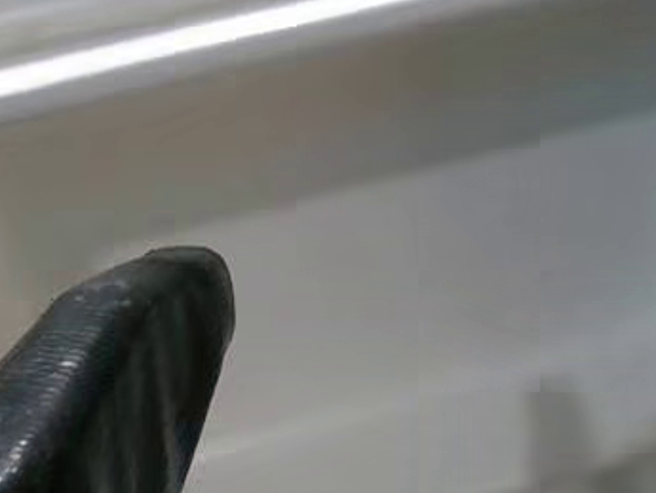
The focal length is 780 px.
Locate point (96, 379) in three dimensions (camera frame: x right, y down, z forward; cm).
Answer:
(-2.0, 1.1, 6.9)

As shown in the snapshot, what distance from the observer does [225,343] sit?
0.104 metres

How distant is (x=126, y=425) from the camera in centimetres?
7.3

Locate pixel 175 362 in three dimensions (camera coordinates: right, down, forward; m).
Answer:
(-0.016, 0.012, 0.085)

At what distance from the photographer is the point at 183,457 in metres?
0.091

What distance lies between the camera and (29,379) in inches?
2.71

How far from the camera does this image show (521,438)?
0.962ft

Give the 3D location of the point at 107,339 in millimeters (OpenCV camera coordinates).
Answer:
(-20, 8, 73)

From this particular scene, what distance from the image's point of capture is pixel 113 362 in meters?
0.072

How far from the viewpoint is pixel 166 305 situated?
3.27 inches

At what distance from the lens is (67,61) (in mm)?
199

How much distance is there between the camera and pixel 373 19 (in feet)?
0.648
